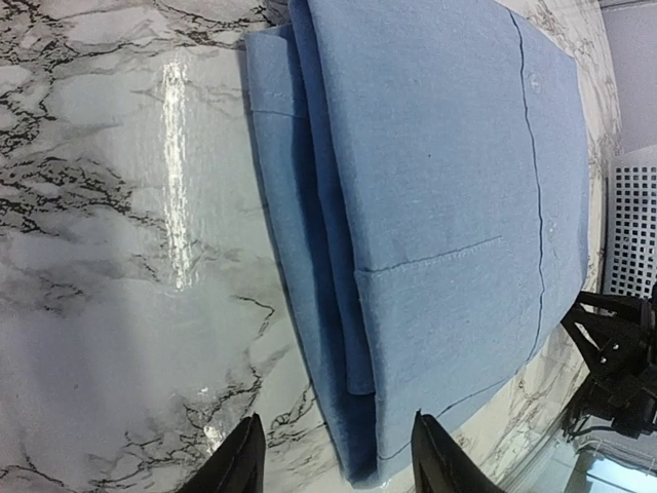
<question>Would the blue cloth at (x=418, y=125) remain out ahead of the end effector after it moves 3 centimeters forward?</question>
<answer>yes</answer>
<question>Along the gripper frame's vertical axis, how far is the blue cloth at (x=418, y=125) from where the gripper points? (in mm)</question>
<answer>80 millimeters up</answer>
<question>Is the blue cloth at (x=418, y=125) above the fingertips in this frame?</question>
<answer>yes</answer>
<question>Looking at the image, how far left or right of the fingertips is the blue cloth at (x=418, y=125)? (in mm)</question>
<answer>29 millimeters right</answer>
